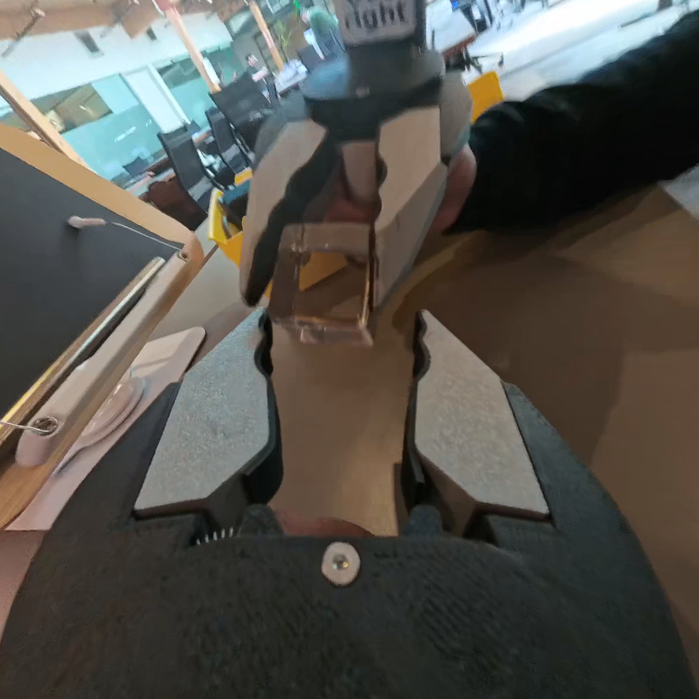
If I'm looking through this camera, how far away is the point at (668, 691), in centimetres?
It's roughly 4.4 cm from the lens.
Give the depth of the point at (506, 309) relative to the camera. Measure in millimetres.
225 mm from the camera.
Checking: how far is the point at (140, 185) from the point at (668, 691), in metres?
It comes to 4.005 m.
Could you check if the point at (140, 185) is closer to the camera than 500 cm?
Yes.
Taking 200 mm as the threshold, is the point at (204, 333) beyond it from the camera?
Yes.
